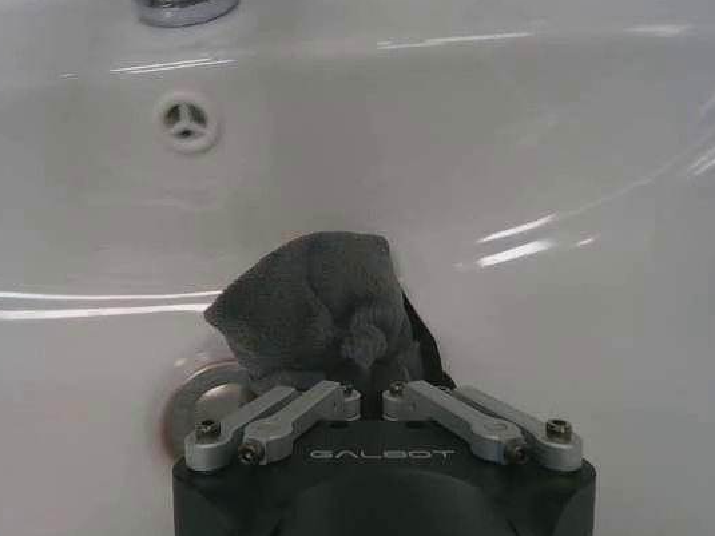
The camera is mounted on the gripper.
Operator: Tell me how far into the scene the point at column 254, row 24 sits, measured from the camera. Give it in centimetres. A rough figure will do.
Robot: roughly 24 cm
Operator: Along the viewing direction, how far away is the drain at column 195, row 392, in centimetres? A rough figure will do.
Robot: roughly 25 cm
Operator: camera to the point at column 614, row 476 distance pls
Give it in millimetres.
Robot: roughly 225 mm
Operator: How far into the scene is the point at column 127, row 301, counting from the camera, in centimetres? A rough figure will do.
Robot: roughly 27 cm
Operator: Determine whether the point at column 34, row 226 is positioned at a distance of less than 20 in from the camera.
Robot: yes
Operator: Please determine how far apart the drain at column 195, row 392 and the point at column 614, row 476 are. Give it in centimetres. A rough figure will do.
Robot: roughly 19 cm
